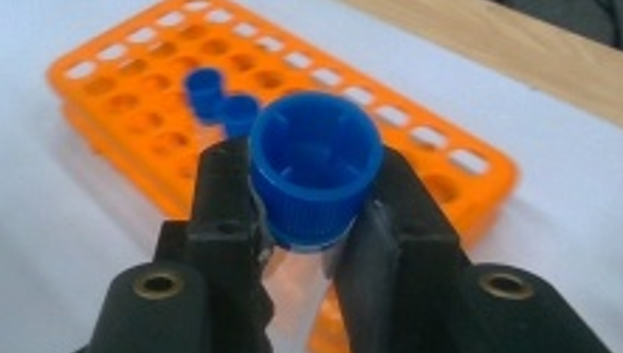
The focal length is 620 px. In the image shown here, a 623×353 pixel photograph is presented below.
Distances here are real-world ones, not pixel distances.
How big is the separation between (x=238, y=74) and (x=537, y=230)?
0.577 ft

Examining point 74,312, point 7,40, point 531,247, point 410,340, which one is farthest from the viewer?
point 7,40

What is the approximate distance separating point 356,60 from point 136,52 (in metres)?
0.150

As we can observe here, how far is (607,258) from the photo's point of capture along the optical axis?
1.041 ft

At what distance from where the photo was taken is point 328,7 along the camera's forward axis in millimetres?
464

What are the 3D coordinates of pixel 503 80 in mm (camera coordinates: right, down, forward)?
(120, -61, 405)

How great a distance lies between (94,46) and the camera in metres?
0.359

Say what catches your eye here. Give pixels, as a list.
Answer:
- blue cap [314, 170]

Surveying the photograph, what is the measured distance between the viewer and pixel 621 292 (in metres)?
0.305

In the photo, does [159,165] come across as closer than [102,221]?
Yes

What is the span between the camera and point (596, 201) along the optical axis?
0.340 m

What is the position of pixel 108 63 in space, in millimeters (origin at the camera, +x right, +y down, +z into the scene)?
(-120, -66, 347)

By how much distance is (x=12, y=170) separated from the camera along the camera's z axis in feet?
1.172

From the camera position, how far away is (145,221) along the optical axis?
0.331 meters

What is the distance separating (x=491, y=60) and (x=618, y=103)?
84 millimetres

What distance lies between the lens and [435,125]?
0.308 meters

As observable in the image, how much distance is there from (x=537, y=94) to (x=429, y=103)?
0.214ft

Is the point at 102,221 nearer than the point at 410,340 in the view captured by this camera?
No
